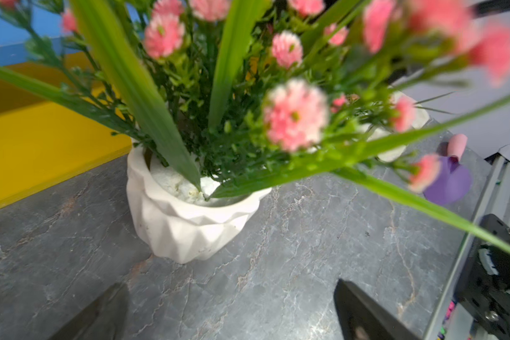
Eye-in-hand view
tool tip to the white pot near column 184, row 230 along axis (millimeters):
24
the white pot lateral position vs fingertips (millimeters; use signs: + is right):
-22
the white pot height off gripper centerline, wrist view (millimeters; use signs: + is up):
+14
